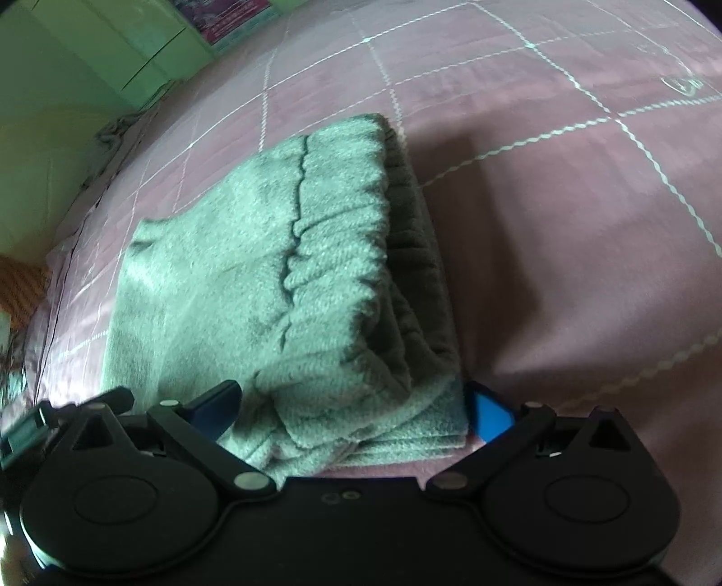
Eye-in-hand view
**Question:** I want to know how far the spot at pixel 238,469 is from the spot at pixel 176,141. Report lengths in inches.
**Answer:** 26.1 inches

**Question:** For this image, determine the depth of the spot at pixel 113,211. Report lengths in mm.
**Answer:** 555 millimeters

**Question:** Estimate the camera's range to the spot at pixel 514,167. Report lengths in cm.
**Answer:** 17.6 centimeters

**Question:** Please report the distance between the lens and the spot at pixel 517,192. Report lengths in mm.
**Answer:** 171 millimeters

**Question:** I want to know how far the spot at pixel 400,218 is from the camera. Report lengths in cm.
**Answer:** 15.7 centimeters

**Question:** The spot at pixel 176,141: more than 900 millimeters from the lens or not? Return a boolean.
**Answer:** False

